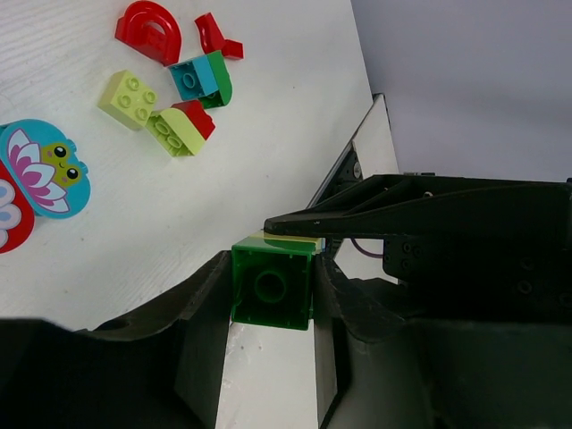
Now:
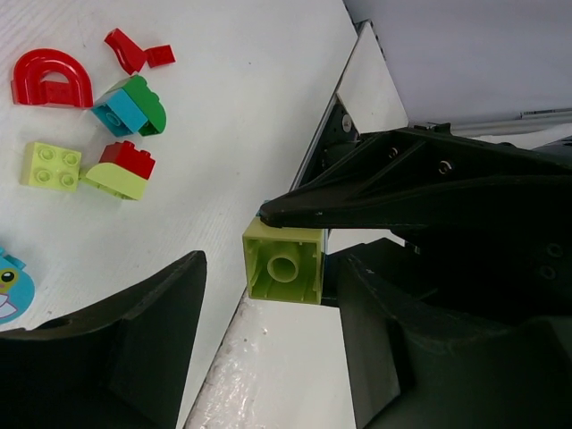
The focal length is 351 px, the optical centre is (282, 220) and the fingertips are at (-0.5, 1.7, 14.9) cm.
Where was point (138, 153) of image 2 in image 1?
[204, 114]
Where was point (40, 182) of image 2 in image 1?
[120, 106]
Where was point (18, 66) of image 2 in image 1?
[130, 8]
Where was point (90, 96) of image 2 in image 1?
[178, 53]
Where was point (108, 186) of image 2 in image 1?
[173, 132]
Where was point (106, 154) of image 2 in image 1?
[175, 107]
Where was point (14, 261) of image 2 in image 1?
[80, 162]
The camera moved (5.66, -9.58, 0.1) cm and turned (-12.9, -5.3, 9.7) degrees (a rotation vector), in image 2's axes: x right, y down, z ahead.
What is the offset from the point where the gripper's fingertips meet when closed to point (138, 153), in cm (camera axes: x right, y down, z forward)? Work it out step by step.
Match in image 1: (204, 114)
Lens distortion: small
Without the rotation = (204, 114) rotated by (12.9, 5.3, -9.7) degrees = (207, 37)
Shift in y = 37 - 153 = -116 px
Pixels from centre = 37 - 220 = -183 px
Depth = (focal length * move down - pixels from centre * move ahead) / shift = (351 * (-9.58) - (-183) * 0.1) / (-116) = (-3362.58 - (-18.3)) / (-116) = -3344.28 / (-116) = 28.8 cm
Right of the camera = (x - centre x) * depth / focal length = (138 - 282) * 28.8 / 351 = -11.8 cm
Down from the camera = (y - centre y) * depth / focal length = (153 - 220) * 28.8 / 351 = -5.5 cm
From the fingertips = (right, down, depth) - fingertips = (-11.8, -5.5, 28.8) - (-0.5, 1.7, 14.9) = (-11.3, -7.2, 13.9) cm
Between the fingers? no
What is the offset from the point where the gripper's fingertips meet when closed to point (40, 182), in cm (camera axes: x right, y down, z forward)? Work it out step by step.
Match in image 1: (120, 106)
Lens distortion: small
Without the rotation = (120, 106) rotated by (12.9, 5.3, -9.7) degrees = (120, 47)
Shift in y = 47 - 182 = -135 px
Pixels from centre = 47 - 220 = -173 px
Depth = (focal length * move down - pixels from centre * move ahead) / shift = (351 * (-9.58) - (-173) * 0.1) / (-135) = (-3362.58 - (-17.3)) / (-135) = -3345.28 / (-135) = 24.8 cm
Right of the camera: about -17.4 cm
Down from the camera: about -2.7 cm
From the fingertips = (right, down, depth) - fingertips = (-17.4, -2.7, 24.8) - (-0.5, 1.7, 14.9) = (-16.9, -4.4, 9.9) cm
Between the fingers? no
